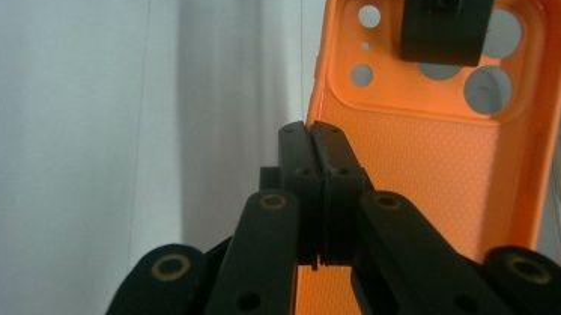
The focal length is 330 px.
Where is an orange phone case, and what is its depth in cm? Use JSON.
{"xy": [451, 152], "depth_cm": 9.8}
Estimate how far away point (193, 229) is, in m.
0.161
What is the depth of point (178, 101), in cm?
16.7
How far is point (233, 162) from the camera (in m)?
0.176
